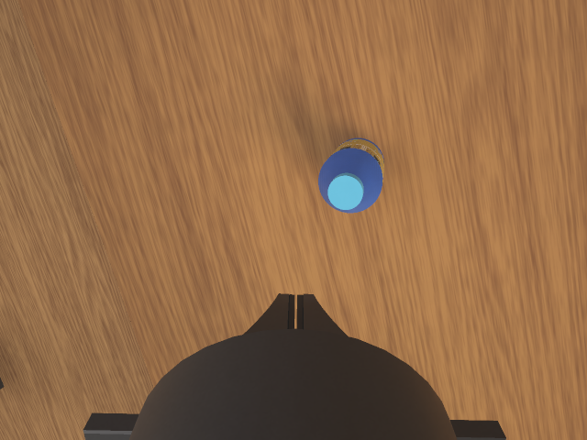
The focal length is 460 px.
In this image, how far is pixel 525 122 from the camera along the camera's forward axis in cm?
49.3

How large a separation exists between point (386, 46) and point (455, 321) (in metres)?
0.333

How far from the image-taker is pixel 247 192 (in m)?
0.578

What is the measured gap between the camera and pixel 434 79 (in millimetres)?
499

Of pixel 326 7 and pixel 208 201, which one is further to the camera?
pixel 208 201

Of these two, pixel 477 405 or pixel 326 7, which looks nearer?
pixel 326 7

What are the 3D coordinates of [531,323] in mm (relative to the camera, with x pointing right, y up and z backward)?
(282, -122, -551)

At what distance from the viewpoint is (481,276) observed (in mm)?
548

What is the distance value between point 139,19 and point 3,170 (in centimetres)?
111.3

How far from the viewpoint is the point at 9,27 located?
127.6 cm

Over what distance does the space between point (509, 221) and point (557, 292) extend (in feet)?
0.337

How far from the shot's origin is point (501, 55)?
480 mm

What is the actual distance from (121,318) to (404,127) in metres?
1.236

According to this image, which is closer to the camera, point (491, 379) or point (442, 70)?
point (442, 70)

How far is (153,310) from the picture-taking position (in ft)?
2.146

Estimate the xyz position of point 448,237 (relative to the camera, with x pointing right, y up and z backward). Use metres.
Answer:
(0.181, -0.021, -0.543)

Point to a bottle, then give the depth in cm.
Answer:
[352,176], 39.5 cm

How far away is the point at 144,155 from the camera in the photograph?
1.941 ft
